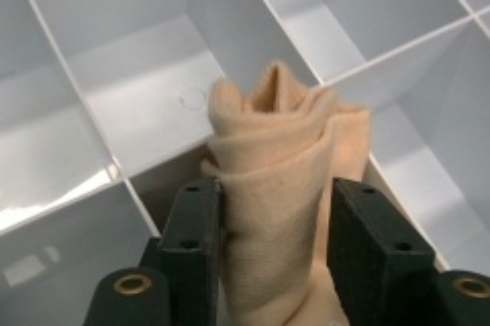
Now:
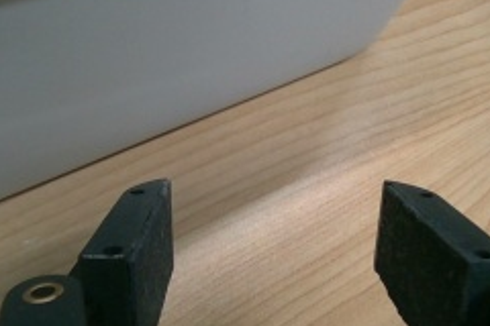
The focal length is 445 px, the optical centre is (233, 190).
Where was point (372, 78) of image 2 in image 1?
out of view
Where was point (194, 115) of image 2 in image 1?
hidden
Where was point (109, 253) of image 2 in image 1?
on the gripper
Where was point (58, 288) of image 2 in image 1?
on the gripper
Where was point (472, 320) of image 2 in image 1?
on the gripper
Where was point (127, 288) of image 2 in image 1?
on the gripper
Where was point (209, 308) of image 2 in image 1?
out of view
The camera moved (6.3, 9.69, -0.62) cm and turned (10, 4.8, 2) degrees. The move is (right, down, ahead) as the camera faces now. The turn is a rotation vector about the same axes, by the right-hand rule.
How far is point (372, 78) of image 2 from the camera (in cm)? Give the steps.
Match in image 1: out of view, so can't triangulate
Depth ≈ 19.9 cm
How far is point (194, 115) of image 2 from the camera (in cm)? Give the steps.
Match in image 1: hidden, so can't triangulate
Depth ≈ 16.0 cm
